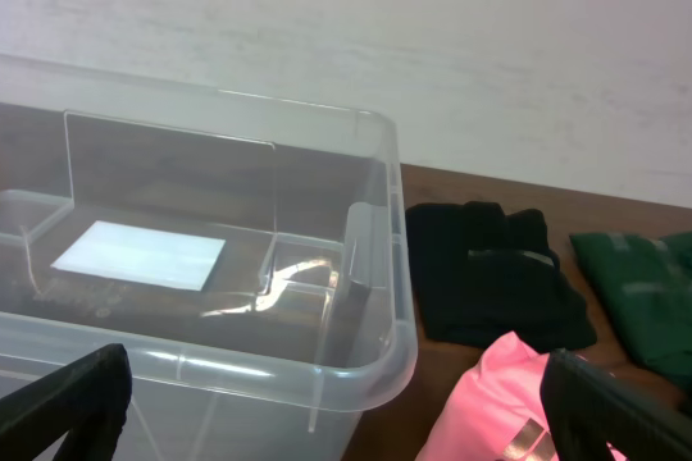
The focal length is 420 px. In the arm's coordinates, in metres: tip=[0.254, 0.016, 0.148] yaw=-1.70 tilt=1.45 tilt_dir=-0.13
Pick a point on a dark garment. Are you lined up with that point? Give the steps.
Dark garment: pixel (670, 286)
Going straight down, the gripper lands: below the image
Error right in the image ≈ 0.307 m
Error up in the image ≈ 0.227 m
Image right, in the arm's axes = (cos(yaw), sin(yaw)) = (cos(-1.70), sin(-1.70)) = (-0.129, -0.992)
Image up, in the arm's axes = (-sin(yaw), cos(yaw)) = (0.992, -0.129)
Move = error right × image right + error up × image up = 0.307 × (-0.129, -0.992) + 0.227 × (0.992, -0.129) = (0.186, -0.334) m
Goal = tip + move = (0.254, 0.016) + (0.186, -0.334) = (0.440, -0.318) m
Length of the move = √(0.186² + (-0.334)²) = 0.382 m
Lined up (within 0.02 m)? 0.382 ≥ 0.02, so no
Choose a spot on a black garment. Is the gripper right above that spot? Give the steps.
Black garment: pixel (491, 287)
Going straight down, the gripper lands: below the image
Error right in the image ≈ 0.133 m
Error up in the image ≈ 0.197 m
Image right, in the arm's axes = (cos(yaw), sin(yaw)) = (cos(-1.70), sin(-1.70)) = (-0.129, -0.992)
Image up, in the arm's axes = (-sin(yaw), cos(yaw)) = (0.992, -0.129)
Move = error right × image right + error up × image up = 0.133 × (-0.129, -0.992) + 0.197 × (0.992, -0.129) = (0.178, -0.157) m
Goal = tip + move = (0.254, 0.016) + (0.178, -0.157) = (0.432, -0.141) m
Length of the move = √(0.178² + (-0.157)²) = 0.237 m
Lined up (within 0.02 m)? 0.237 ≥ 0.02, so no
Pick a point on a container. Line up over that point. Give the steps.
Container: pixel (250, 292)
Going straight down, the gripper lands: below the image
Error right in the image ≈ -0.059 m
Error up in the image ≈ 0.198 m
Image right, in the arm's axes = (cos(yaw), sin(yaw)) = (cos(-1.70), sin(-1.70)) = (-0.129, -0.992)
Image up, in the arm's axes = (-sin(yaw), cos(yaw)) = (0.992, -0.129)
Move = error right × image right + error up × image up = -0.059 × (-0.129, -0.992) + 0.198 × (0.992, -0.129) = (0.204, 0.033) m
Goal = tip + move = (0.254, 0.016) + (0.204, 0.033) = (0.458, 0.049) m
Length of the move = √(0.204² + 0.033²) = 0.207 m
Lined up before moving (within 0.02 m)? 0.207 ≥ 0.02, so no
